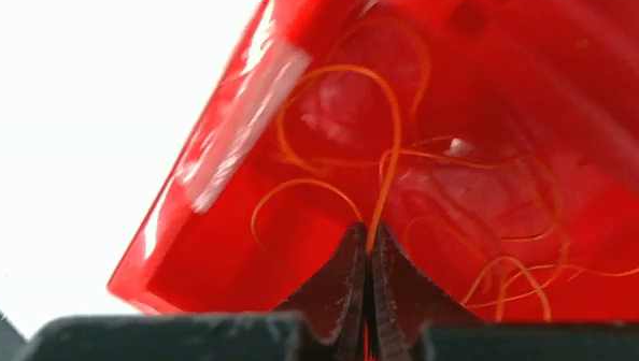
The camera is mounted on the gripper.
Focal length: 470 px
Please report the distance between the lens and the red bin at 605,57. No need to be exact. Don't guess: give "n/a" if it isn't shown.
About 3 inches.

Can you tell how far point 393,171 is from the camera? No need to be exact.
Roughly 7 inches from the viewpoint.

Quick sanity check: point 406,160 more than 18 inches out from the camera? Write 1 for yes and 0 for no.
0

